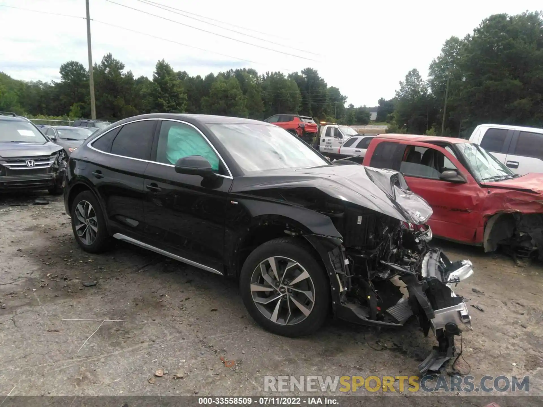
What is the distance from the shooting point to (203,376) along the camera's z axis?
2.67 meters

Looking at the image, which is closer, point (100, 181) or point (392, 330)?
point (392, 330)

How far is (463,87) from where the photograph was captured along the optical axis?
39.7 m

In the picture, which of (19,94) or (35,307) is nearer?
(35,307)

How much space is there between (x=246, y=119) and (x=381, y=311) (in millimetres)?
2590

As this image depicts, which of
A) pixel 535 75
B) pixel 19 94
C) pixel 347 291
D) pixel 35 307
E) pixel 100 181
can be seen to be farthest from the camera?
pixel 19 94

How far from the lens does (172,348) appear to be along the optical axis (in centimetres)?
298

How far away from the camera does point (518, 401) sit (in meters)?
2.53

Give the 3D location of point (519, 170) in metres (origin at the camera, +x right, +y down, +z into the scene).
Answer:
(5.21, -0.69, 7.95)

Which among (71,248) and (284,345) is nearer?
(284,345)

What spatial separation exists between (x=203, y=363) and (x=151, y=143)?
2444mm

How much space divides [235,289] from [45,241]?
322 cm

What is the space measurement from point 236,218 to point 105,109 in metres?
65.7

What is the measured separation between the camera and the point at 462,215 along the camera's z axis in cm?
530

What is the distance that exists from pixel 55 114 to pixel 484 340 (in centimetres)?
8251

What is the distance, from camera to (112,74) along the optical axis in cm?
6244

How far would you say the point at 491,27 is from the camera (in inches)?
1496

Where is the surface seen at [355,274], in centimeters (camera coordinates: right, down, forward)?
(66, 56, 297)

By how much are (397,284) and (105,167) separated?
348cm

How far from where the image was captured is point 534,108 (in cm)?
3353

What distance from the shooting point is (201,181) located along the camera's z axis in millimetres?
3539

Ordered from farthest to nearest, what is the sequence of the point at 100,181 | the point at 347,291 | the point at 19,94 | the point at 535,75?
the point at 19,94
the point at 535,75
the point at 100,181
the point at 347,291

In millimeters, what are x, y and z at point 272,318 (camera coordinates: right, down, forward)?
(8, 956, 3133)
